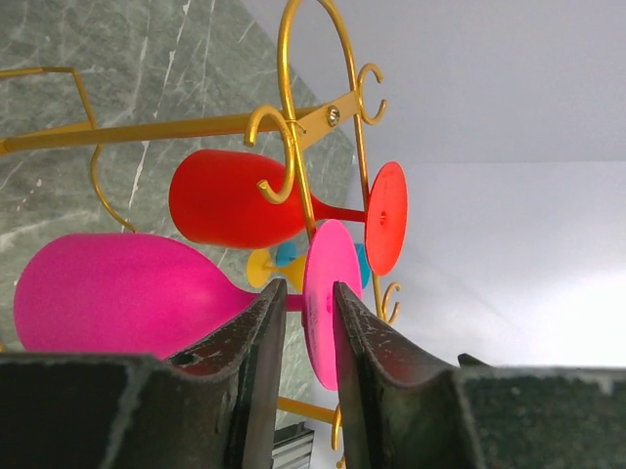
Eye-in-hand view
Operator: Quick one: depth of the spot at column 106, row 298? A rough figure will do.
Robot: About 18 centimeters.
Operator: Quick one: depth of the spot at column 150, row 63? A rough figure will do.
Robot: About 47 centimeters.
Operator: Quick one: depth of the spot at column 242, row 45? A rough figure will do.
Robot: About 61 centimeters.
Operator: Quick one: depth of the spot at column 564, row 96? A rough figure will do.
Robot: About 64 centimeters.
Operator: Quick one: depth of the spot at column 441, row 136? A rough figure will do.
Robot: About 85 centimeters.
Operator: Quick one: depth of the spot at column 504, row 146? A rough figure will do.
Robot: About 83 centimeters.
